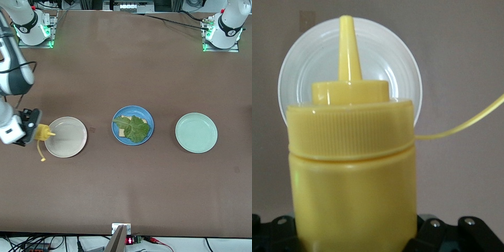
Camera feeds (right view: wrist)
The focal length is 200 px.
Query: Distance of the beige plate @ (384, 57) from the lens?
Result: 28.0 cm.
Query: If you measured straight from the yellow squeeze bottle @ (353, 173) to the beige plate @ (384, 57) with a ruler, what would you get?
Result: 23.6 cm.
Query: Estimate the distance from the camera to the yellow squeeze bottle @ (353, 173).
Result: 7.2 cm.
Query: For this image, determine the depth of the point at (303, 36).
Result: 26.8 cm.
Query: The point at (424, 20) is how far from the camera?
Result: 28.2 cm.
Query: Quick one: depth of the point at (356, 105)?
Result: 7.0 cm.
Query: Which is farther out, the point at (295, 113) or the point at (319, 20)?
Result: The point at (319, 20).
